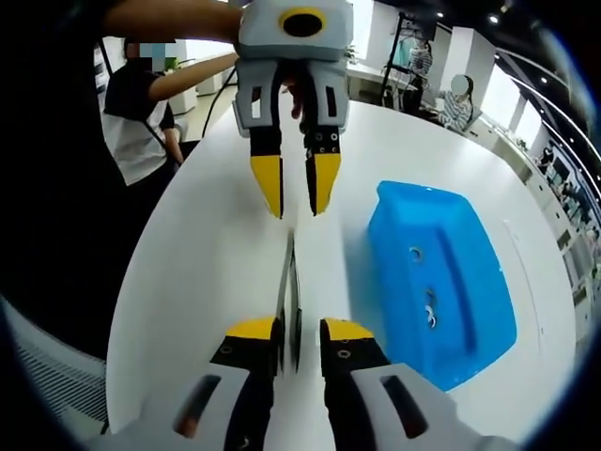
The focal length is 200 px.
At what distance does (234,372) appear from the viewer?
5.4cm

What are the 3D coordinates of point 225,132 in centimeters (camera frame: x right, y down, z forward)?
(-13.4, -17.2, 30.5)

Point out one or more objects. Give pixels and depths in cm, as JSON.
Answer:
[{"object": "thin metal tweezers", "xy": [289, 283], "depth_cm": 15.4}]

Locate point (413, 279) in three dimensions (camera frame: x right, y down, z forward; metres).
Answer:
(0.070, 0.031, 0.106)

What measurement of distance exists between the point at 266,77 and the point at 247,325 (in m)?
0.16

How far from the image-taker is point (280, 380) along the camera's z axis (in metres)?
0.11

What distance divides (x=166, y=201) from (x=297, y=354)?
0.705ft

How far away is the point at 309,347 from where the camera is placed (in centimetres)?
12.4

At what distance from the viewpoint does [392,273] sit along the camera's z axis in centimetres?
13.3

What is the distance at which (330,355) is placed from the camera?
0.07 metres

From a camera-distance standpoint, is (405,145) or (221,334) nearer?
(221,334)

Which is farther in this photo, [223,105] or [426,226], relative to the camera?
[223,105]

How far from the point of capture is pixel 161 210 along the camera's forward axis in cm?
18.8

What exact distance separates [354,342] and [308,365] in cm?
6.2

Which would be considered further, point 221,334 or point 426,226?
point 426,226

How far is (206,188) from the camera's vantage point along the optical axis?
0.21 m

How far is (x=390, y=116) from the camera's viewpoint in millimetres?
443

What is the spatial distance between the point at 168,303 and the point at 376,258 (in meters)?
0.18
